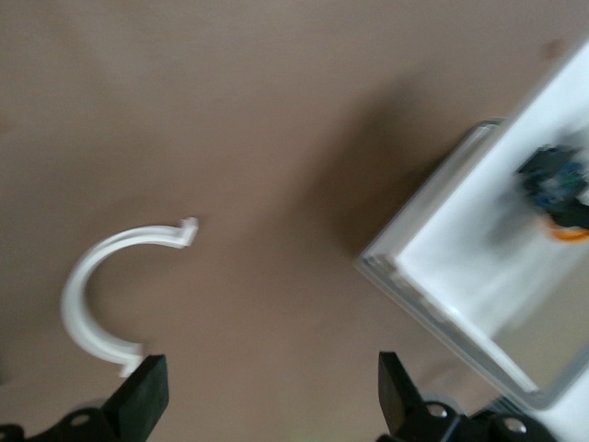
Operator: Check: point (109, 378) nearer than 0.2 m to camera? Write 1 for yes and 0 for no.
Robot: 0
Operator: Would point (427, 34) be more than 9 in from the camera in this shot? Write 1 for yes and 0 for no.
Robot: 1
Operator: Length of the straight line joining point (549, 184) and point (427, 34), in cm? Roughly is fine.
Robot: roughly 23 cm
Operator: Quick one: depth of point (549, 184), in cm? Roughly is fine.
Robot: Approximately 33 cm.
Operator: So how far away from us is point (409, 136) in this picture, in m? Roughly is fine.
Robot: It's about 0.48 m away.
